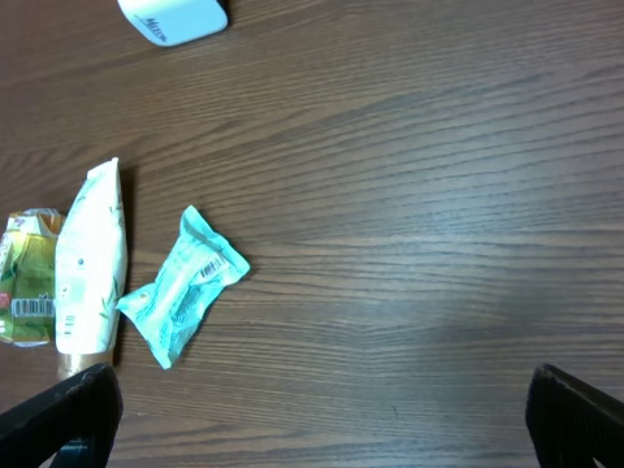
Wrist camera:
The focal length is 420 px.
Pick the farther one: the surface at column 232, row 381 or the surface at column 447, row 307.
surface at column 232, row 381

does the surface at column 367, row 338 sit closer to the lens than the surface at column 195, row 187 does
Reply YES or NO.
YES

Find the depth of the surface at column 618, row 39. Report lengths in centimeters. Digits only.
30.5

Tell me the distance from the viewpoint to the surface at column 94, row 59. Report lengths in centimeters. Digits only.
47.5

